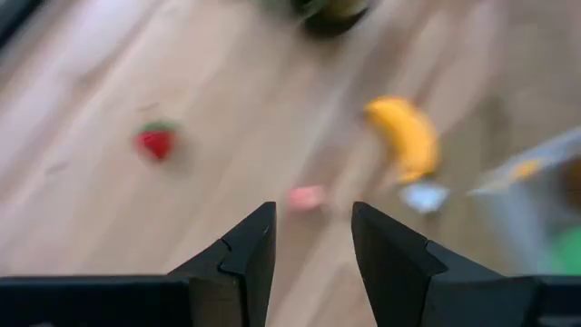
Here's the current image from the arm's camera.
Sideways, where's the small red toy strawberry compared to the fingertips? left 5.5 inches
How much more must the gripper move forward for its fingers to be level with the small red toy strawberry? ~6.8 inches
